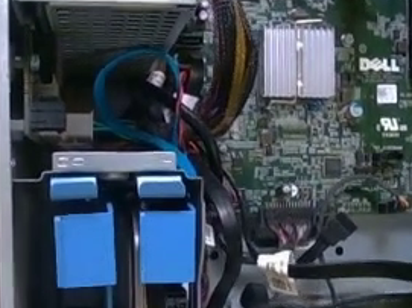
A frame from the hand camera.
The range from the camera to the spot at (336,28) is 15 in.
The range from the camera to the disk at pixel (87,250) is 8 in.
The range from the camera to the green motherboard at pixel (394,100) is 15 in.
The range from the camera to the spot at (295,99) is 14 in.
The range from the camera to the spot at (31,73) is 9 in.
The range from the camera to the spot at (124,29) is 9 in.
